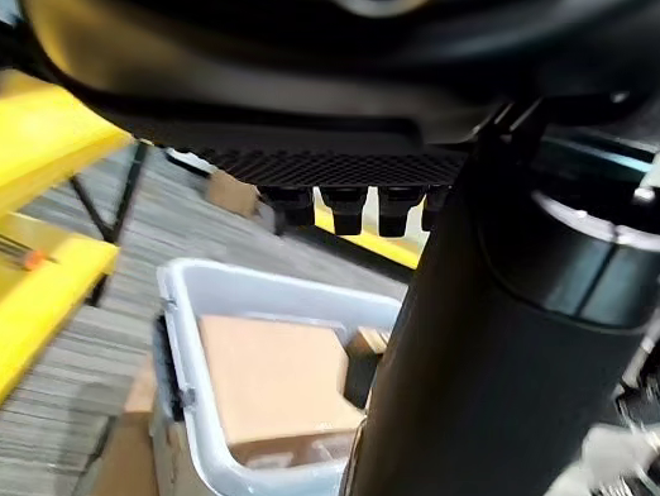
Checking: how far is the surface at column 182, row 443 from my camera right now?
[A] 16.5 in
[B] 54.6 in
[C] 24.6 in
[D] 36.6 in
[A]
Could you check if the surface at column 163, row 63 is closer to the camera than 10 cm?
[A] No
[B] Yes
[B]
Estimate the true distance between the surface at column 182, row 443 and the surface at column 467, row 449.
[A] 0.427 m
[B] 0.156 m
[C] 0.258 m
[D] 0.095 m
[A]
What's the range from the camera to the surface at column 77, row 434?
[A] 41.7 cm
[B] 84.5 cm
[B]
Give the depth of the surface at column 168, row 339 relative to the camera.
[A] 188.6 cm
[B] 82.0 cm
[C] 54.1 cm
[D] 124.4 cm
[C]
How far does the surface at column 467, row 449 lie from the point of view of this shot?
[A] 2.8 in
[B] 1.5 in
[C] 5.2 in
[A]
